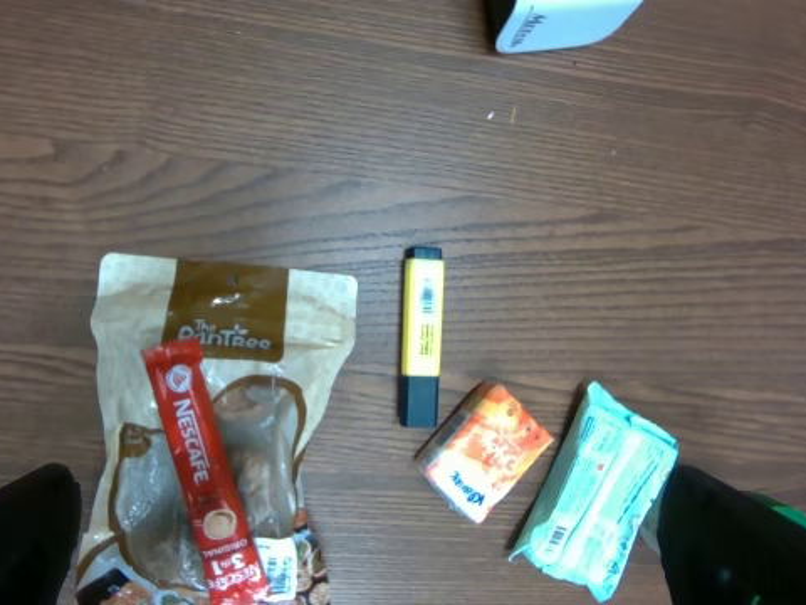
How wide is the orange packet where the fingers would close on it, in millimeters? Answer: 76 mm
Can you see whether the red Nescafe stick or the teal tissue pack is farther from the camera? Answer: The teal tissue pack
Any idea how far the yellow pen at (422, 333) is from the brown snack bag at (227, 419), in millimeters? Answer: 130 mm
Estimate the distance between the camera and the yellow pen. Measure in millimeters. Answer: 350 mm
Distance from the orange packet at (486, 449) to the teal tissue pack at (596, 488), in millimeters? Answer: 86 mm
